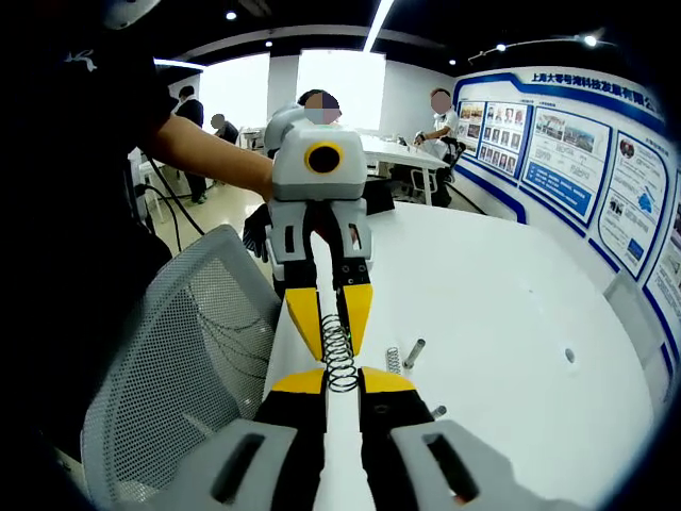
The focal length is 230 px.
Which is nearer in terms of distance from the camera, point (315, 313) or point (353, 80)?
point (315, 313)

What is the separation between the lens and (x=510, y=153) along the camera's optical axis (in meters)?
2.13

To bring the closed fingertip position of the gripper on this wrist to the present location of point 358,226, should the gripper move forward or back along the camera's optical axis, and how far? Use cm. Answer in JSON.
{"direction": "forward", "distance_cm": 5.1}

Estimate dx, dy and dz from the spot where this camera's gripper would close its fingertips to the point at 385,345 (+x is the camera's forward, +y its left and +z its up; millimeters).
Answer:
(191, -58, -61)

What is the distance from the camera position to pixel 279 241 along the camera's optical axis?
0.16 metres

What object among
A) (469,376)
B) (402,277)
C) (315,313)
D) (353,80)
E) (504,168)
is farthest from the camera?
(353,80)

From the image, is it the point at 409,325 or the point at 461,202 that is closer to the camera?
the point at 409,325

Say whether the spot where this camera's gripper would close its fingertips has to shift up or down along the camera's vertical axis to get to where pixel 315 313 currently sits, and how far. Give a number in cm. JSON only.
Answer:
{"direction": "up", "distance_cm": 3.0}

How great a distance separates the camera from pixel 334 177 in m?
0.17

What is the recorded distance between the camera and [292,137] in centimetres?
13.8

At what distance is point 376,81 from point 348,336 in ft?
15.72

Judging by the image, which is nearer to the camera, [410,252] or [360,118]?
[410,252]

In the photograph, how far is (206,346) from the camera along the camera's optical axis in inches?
9.18

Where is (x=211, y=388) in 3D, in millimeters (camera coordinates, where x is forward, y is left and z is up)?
(215, 168, -157)

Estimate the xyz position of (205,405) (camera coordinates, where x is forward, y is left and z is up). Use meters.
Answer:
(0.194, 0.168, -0.172)

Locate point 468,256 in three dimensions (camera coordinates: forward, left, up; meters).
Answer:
(0.538, -0.333, 0.020)

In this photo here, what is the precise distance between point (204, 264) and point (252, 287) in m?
0.10

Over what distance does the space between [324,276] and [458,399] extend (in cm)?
32.2

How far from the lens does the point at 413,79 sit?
3171 mm

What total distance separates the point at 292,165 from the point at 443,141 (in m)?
2.82

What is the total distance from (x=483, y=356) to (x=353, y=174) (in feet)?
1.11

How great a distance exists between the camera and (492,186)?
2664mm

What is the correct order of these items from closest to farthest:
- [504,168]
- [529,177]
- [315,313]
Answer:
[315,313], [529,177], [504,168]

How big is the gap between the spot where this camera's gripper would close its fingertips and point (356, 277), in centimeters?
6.1

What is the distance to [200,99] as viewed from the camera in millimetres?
3211

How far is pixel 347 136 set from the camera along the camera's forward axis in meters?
0.14

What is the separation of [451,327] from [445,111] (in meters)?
2.73
